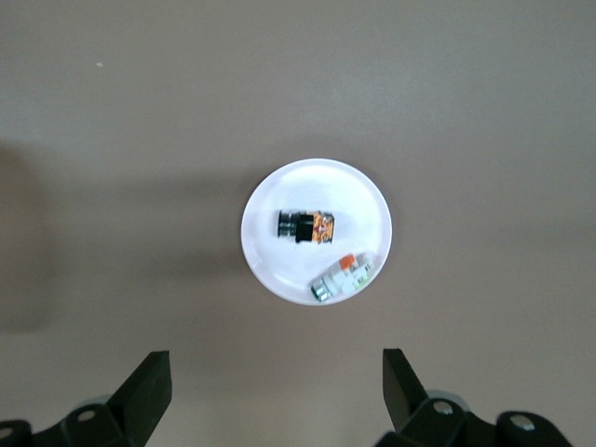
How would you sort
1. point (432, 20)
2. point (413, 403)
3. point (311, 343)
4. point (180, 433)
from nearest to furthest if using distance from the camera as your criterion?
point (413, 403) < point (432, 20) < point (311, 343) < point (180, 433)

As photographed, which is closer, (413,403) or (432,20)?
(413,403)

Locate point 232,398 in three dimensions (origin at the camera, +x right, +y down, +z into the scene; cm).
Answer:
(-9.7, 24.8, 51.4)

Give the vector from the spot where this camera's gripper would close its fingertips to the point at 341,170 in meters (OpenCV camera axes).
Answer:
(0.061, -0.125, 0.271)

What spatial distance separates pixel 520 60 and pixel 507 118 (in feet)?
0.211

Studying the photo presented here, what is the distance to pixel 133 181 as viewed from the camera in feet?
1.454

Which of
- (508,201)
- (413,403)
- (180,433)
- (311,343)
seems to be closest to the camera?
(413,403)

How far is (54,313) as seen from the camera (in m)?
0.483

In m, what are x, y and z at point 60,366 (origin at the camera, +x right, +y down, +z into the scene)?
(-0.336, 0.199, 0.502)

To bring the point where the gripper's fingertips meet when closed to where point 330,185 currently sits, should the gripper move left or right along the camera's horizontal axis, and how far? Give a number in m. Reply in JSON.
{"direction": "right", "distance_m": 0.048}

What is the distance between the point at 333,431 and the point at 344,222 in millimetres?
317

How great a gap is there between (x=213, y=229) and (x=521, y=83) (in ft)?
1.335

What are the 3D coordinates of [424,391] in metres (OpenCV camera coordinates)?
(0.040, 0.053, 0.115)

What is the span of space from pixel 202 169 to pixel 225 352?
251 millimetres

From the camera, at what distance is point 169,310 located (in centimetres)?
48.3

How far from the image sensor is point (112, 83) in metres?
0.417

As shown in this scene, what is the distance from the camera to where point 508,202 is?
0.448 metres

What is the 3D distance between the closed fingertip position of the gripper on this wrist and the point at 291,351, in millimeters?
352

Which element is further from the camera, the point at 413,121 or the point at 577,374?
the point at 577,374

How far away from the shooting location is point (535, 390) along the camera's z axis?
0.511m

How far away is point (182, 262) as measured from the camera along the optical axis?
467 mm

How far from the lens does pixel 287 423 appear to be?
52.4cm

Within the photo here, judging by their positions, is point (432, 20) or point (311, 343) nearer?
point (432, 20)

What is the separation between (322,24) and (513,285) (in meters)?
0.406

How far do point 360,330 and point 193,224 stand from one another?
0.263m

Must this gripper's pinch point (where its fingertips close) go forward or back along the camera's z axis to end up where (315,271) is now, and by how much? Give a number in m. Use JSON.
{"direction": "forward", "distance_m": 0.303}

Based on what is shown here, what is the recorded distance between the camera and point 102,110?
16.68 inches
